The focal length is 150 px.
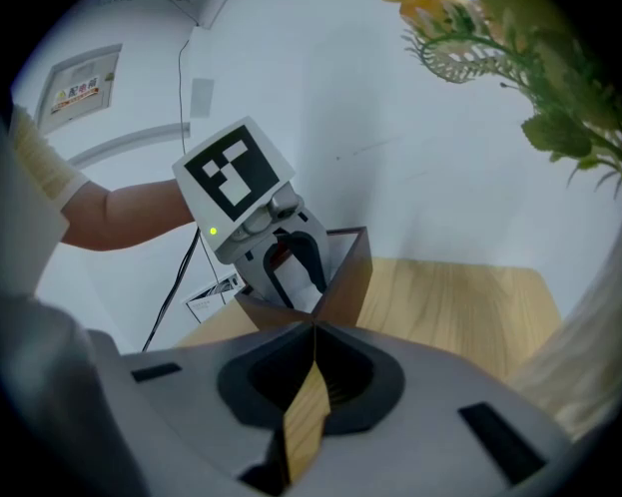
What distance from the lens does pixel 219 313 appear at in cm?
31.0

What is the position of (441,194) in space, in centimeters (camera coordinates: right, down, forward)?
(21.5, -9.0, 19.2)

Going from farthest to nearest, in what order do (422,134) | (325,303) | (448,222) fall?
(448,222)
(422,134)
(325,303)

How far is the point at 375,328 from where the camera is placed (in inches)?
7.00

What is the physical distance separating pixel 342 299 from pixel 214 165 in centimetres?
16.7

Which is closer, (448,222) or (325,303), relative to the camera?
(325,303)

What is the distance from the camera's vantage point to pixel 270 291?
0.503ft

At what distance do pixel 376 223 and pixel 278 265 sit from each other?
21.2 cm

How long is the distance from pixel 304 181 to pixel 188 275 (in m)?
0.668

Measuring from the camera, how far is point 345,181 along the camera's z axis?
29.3cm

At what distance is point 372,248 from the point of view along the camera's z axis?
0.321m

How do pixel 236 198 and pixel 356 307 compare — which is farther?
pixel 356 307

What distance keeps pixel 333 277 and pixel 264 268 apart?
0.073 m

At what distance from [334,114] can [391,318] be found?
374mm

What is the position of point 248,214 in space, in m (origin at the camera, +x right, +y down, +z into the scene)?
(-0.047, -0.025, 0.105)

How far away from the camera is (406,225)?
254 mm

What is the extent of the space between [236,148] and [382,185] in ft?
0.829

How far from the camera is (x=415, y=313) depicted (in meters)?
0.173

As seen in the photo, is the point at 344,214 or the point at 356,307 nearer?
the point at 356,307

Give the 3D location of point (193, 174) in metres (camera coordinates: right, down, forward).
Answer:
(-0.075, -0.047, 0.075)

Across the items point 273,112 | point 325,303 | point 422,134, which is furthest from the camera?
point 273,112

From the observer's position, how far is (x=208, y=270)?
2.117 ft

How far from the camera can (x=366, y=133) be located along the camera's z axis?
0.223 meters
